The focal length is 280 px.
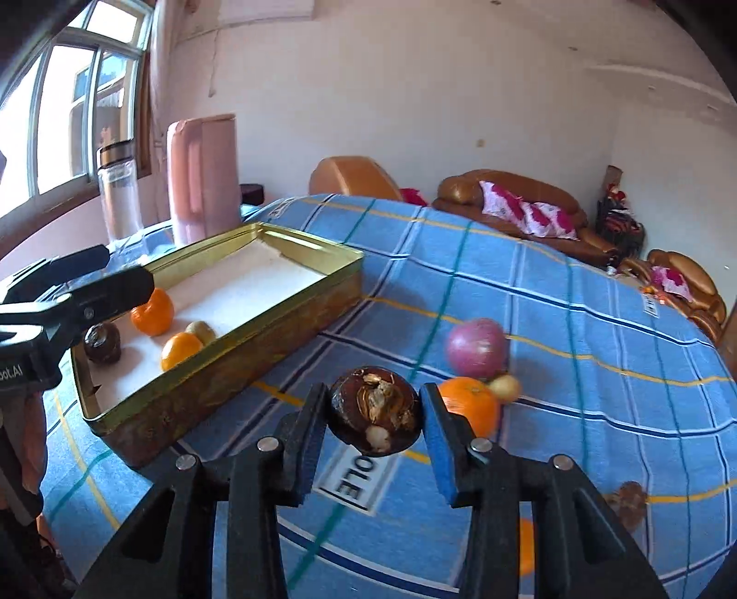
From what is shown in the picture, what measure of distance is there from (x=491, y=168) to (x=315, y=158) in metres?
1.76

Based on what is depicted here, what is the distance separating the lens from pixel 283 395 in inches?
7.56

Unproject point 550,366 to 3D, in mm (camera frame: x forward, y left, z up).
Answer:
(230, -172, -47)

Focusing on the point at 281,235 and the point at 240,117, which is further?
the point at 240,117

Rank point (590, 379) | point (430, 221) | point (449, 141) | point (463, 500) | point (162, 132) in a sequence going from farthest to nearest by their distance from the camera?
point (449, 141) → point (162, 132) → point (430, 221) → point (590, 379) → point (463, 500)

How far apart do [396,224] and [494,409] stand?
30.2cm

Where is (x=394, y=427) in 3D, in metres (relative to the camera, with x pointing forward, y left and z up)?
(0.100, -0.008, -0.041)

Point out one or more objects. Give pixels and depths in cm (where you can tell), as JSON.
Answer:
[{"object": "orange", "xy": [528, 544]}, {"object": "small yellow fruit", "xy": [507, 387], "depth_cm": 18.8}, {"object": "dark brown fruit", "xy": [376, 415], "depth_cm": 10.0}, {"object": "tray", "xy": [231, 369], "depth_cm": 17.5}, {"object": "purple round fruit", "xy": [477, 348], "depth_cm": 19.0}]

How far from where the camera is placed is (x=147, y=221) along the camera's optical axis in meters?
1.58

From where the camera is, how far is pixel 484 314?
11.32 inches

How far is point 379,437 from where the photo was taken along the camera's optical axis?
0.10m

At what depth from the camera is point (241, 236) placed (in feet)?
1.14

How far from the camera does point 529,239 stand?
1968 mm

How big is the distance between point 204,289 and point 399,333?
0.745ft

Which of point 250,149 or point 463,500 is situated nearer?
point 463,500

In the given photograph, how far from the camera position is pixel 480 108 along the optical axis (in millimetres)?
2055

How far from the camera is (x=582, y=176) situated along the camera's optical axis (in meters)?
2.62

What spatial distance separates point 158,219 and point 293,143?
50.34 inches
